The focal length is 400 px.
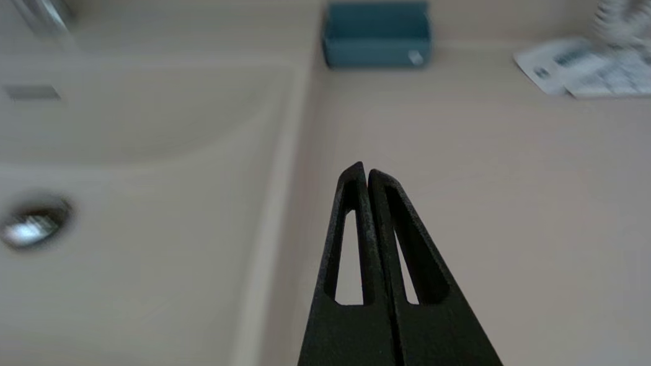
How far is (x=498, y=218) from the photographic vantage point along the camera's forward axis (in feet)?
1.095

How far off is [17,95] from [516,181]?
0.512 meters

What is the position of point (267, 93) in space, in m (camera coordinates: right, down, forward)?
(-0.057, -0.088, 0.401)

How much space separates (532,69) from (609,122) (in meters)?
0.103

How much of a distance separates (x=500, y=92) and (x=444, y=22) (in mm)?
121

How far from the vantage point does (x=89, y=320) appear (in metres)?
0.330

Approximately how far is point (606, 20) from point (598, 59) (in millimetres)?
42

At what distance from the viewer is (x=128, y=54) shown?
0.423 metres

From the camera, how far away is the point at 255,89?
405 mm

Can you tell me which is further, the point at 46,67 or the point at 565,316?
the point at 46,67

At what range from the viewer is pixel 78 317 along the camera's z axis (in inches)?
13.14

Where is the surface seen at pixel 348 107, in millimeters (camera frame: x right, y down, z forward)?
(25, -83, 442)

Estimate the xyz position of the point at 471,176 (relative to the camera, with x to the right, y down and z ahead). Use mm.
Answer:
(135, -6, 364)

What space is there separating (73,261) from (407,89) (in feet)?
1.242

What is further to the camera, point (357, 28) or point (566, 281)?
point (357, 28)

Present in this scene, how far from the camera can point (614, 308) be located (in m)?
0.276

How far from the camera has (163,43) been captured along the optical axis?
0.436 m

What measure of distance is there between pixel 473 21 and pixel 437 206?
0.267m

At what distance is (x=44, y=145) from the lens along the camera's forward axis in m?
0.450

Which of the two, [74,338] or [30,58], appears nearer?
[74,338]

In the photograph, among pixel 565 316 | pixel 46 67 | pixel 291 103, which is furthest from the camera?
pixel 46 67

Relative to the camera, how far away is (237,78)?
40.4cm

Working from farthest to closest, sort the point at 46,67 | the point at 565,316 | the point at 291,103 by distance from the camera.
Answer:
the point at 46,67 → the point at 291,103 → the point at 565,316
